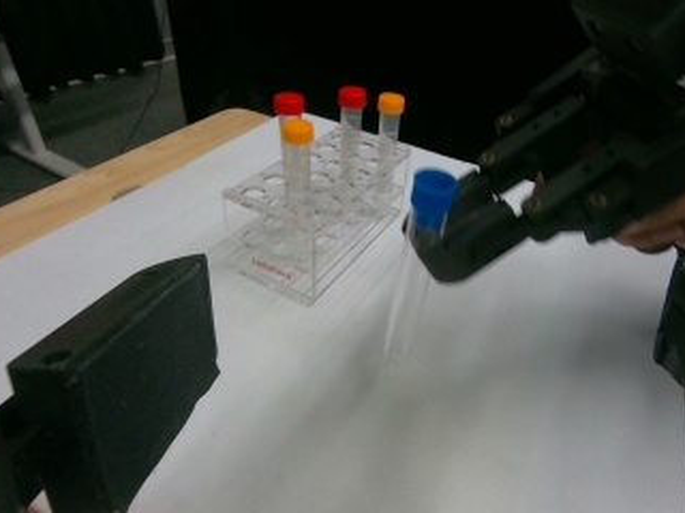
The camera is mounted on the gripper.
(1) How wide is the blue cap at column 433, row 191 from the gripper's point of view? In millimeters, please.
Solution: 16 millimeters
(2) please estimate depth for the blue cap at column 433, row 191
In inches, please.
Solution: 6.7 inches
